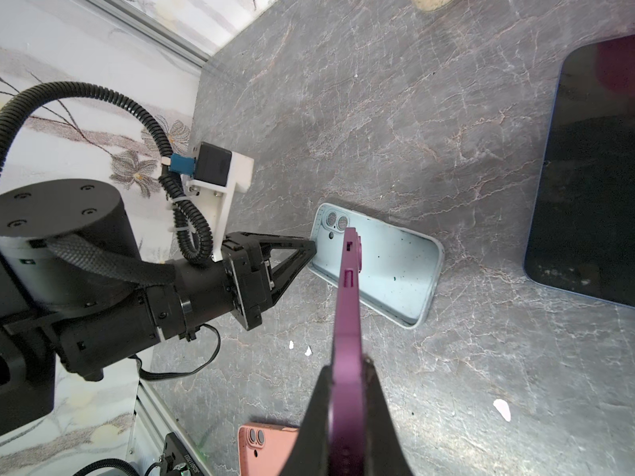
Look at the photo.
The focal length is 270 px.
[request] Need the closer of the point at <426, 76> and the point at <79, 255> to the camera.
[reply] point at <79, 255>
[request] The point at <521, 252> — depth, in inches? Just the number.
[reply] 6.8
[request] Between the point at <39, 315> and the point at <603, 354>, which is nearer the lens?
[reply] point at <603, 354>
